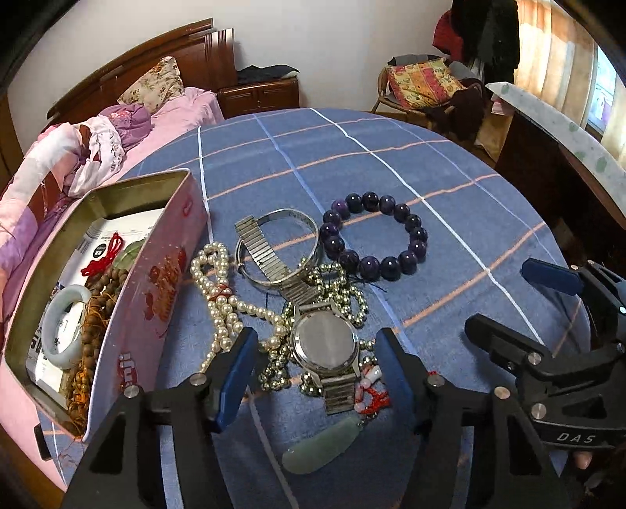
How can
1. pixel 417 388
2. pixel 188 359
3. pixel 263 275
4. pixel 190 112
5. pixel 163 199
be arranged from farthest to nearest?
pixel 190 112 → pixel 163 199 → pixel 263 275 → pixel 188 359 → pixel 417 388

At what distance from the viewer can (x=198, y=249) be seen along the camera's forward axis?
17.0cm

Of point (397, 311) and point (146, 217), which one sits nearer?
point (397, 311)

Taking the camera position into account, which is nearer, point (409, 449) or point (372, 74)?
point (409, 449)

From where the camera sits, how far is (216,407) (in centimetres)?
6.3

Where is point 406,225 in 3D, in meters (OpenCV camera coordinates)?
(0.070, -0.035, 0.176)

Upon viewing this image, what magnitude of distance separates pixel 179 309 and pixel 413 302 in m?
0.15

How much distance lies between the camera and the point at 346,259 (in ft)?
0.49

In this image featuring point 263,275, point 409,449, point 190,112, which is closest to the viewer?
point 409,449

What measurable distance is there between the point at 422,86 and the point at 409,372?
57.43 inches

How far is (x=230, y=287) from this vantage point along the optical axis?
0.493ft

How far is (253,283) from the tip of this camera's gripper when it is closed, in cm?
5.0

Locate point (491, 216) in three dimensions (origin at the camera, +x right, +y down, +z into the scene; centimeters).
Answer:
(17.0, -5.2, 18.4)

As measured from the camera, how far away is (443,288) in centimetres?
14.6

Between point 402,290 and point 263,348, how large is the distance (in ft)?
0.30

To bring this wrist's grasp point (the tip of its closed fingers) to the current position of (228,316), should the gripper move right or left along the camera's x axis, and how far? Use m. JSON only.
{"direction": "left", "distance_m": 0.050}

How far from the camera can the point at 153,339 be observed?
4.49 inches

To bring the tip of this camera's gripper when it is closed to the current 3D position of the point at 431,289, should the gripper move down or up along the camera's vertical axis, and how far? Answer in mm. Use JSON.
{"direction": "up", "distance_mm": 22}

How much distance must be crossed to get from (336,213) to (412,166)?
126 mm

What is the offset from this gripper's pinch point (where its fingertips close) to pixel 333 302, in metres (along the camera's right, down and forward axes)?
(0.010, -0.017, 0.001)

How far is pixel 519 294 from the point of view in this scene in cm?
13.5

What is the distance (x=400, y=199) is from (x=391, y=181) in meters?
0.03

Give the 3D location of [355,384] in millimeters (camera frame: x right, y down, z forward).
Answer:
(19, 56, 108)

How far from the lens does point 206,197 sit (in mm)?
208

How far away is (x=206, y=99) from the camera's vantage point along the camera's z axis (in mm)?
1057

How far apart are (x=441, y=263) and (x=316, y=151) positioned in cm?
17.8

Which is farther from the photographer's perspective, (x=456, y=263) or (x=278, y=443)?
(x=456, y=263)
